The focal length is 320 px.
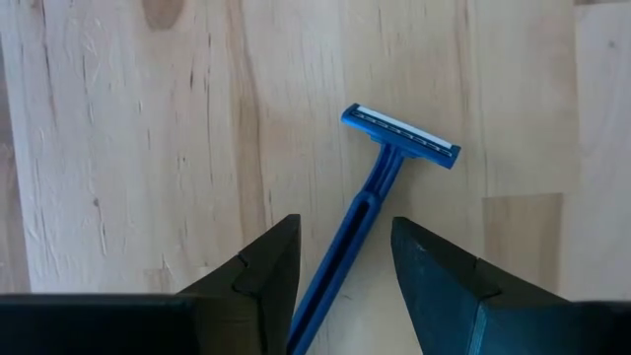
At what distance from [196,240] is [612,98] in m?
0.169

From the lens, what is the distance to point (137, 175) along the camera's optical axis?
12.5cm

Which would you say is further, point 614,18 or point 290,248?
point 614,18

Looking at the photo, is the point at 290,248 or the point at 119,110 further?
the point at 119,110

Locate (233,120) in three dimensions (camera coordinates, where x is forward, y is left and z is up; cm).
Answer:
(12.3, 3.3, 2.3)

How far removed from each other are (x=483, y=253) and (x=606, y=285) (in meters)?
0.049

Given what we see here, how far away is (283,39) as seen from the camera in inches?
4.79

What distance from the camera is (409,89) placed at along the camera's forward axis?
0.121 meters

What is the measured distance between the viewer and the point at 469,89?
4.76 inches

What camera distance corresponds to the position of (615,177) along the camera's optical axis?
12.1cm

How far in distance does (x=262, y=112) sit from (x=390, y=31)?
0.058 metres

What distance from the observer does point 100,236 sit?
0.415ft

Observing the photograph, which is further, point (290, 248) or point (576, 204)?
point (576, 204)

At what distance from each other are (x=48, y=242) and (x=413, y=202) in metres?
0.146

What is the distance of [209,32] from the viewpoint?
0.400 feet

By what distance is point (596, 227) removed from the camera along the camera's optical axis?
122 millimetres

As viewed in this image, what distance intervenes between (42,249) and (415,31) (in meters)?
0.170

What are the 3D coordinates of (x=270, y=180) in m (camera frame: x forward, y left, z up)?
(0.124, 0.018, 0.000)

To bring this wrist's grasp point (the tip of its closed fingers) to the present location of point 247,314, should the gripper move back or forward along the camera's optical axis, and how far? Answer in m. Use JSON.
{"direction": "back", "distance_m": 0.058}

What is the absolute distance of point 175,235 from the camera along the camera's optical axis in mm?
126

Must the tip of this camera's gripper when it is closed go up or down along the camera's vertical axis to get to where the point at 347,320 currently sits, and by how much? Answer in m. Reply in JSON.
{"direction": "down", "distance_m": 0.037}

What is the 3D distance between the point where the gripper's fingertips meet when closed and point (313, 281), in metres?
0.025

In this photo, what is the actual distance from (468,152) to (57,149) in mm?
161

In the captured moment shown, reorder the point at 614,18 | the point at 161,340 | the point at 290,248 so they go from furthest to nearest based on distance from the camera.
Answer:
the point at 614,18
the point at 290,248
the point at 161,340

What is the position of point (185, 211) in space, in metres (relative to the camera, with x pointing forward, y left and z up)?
(0.125, 0.052, -0.012)

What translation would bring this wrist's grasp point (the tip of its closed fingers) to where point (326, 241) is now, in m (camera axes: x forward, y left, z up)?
(0.015, 0.007, -0.005)

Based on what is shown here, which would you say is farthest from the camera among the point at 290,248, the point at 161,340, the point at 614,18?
the point at 614,18
